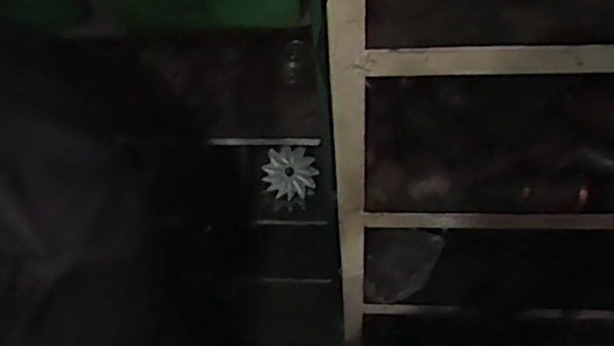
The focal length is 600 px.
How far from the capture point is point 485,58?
667mm

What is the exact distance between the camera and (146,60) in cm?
107.6

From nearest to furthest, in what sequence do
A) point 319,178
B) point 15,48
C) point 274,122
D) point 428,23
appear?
point 428,23
point 15,48
point 274,122
point 319,178

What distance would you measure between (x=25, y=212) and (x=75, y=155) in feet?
0.218

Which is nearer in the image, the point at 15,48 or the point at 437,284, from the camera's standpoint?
the point at 15,48

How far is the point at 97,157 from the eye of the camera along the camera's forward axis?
1.727ft

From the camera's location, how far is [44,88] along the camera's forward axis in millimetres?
1080

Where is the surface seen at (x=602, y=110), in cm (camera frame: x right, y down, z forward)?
(45.2, -9.5, 93.7)

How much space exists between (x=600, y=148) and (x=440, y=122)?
0.247 meters

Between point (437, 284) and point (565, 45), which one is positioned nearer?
point (565, 45)

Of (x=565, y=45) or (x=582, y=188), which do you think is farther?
(x=582, y=188)

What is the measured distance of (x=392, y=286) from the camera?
1136 millimetres

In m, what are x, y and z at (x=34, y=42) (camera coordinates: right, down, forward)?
(-0.465, -0.223, 1.017)

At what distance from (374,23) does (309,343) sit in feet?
3.581

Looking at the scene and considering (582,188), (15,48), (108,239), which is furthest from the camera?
(15,48)

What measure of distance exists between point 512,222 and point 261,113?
49.5 centimetres

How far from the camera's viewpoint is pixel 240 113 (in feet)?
3.808

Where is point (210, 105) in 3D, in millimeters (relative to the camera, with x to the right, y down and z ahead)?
(-186, -130, 1157)

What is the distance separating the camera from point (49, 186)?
511 mm

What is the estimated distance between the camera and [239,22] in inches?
34.60

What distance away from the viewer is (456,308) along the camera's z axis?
1207 mm

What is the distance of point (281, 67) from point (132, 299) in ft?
2.231

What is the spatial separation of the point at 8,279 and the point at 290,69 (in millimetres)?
653
